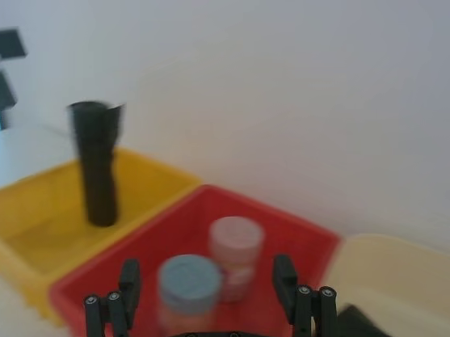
Compared to 4.1 in, is the blue-grey lid @ (190,278) wider?
Options: Yes | No
Answer:
No
Which of the blue-grey lid @ (190,278) and the yellow bin @ (28,230) is at the front, depth-wise?
Options: the yellow bin | the blue-grey lid
Answer:
the blue-grey lid
Based on this photo, what's the distance between the yellow bin @ (28,230) and the blue-grey lid @ (190,278)?
Options: 22 in | 10 in
Answer:
10 in
